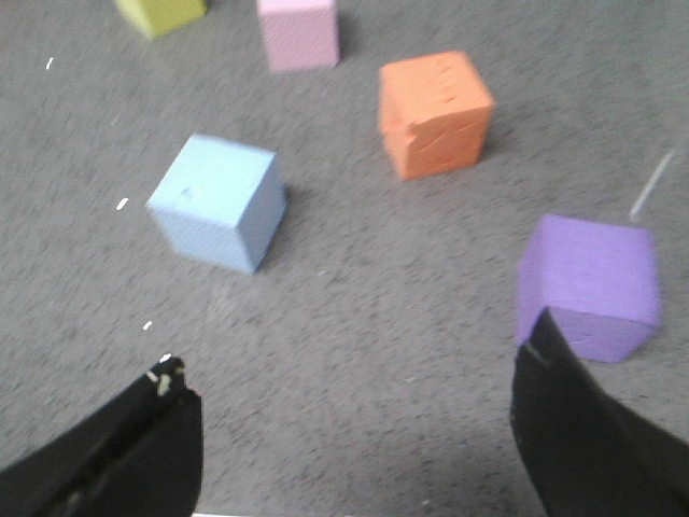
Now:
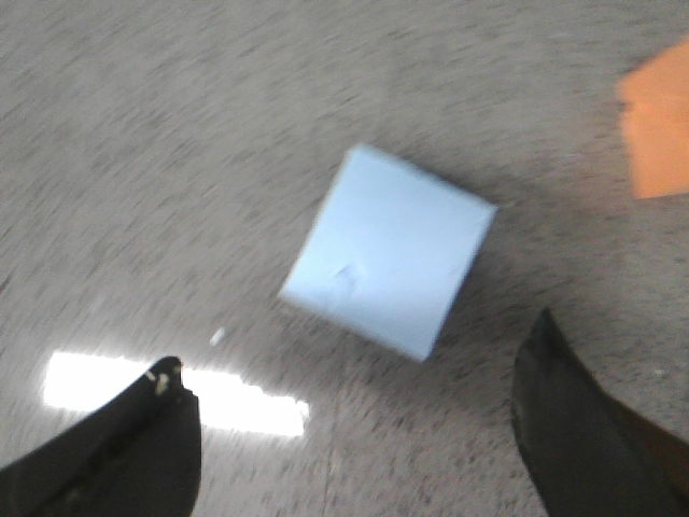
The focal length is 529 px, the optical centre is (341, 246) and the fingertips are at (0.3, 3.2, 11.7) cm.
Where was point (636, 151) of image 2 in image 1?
[395, 156]
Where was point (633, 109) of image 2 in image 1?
[388, 134]
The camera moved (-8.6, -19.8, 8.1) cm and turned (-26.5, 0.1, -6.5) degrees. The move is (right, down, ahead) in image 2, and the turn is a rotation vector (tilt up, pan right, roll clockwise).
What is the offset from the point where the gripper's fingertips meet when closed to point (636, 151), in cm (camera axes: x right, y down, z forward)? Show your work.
Match in image 1: (395, 156)
Lens distortion: small
Corrected for the turn = (395, 156) rotated by (26.5, -0.1, 6.5) degrees = (434, -131)
Disparity in y = -131 - 151 = -282 px
Pixels from centre = -131 - 246 = -377 px
Depth = (focal length × move down - pixels from centre × move ahead) / disparity = (529 × (-19.8) - (-377) × 8.1) / (-282) = (-10474.2 - (-3053.7)) / (-282) = -7420.5 / (-282) = 26.3 cm
Right of the camera = (x - centre x) × depth / focal length = (636 - 341) × 26.3 / 529 = 14.7 cm
Down from the camera = (y - centre y) × depth / focal length = (151 - 246) × 26.3 / 529 = -4.7 cm
From the fingertips = (right, down, depth) - fingertips = (14.7, -4.7, 26.3) - (0.3, 3.2, 11.7) = (14.4, -7.9, 14.6) cm
If I closed now, would that point be between the fingertips? no
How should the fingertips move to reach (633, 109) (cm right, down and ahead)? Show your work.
Match in image 1: (388, 134)
Lens distortion: small
Corrected for the turn = (388, 134) rotated by (26.5, -0.1, 6.5) degrees = (430, -165)
Disparity in y = -165 - 109 = -274 px
Pixels from centre = -165 - 246 = -411 px
Depth = (focal length × move down - pixels from centre × move ahead) / disparity = (529 × (-19.8) - (-411) × 8.1) / (-274) = (-10474.2 - (-3329.1)) / (-274) = -7145.1 / (-274) = 26.1 cm
Right of the camera ≈ 14.2 cm
Down from the camera ≈ -6.7 cm
From the fingertips = (right, down, depth) - fingertips = (14.2, -6.7, 26.1) - (0.3, 3.2, 11.7) = (13.9, -9.9, 14.4) cm
If I closed now, would that point be between the fingertips? no
